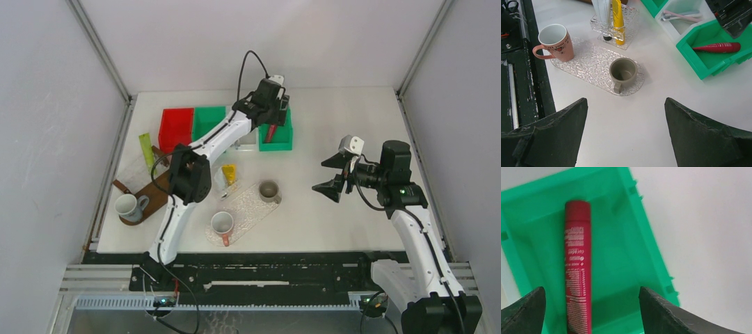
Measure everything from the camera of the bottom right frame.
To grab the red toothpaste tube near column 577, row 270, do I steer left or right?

Left.

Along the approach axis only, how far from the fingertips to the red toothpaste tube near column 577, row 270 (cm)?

Something like 5.6 centimetres.

